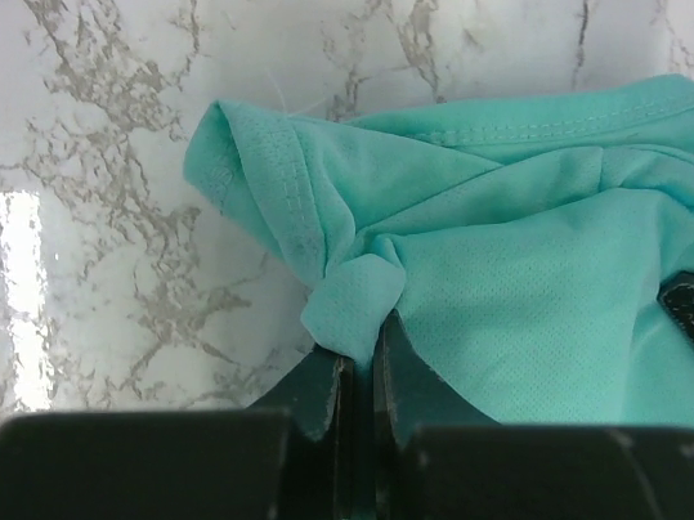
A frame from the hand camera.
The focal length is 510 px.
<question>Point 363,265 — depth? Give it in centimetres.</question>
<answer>Approx. 12.3 centimetres</answer>
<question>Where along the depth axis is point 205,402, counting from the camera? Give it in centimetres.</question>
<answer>Approx. 17.3 centimetres</answer>
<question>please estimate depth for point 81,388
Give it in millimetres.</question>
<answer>Approx. 158 millimetres</answer>
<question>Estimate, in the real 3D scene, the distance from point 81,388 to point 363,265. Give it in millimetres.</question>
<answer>Approx. 100 millimetres</answer>
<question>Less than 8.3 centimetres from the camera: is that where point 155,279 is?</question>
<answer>Nope</answer>
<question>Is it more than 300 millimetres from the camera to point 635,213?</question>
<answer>Nope</answer>
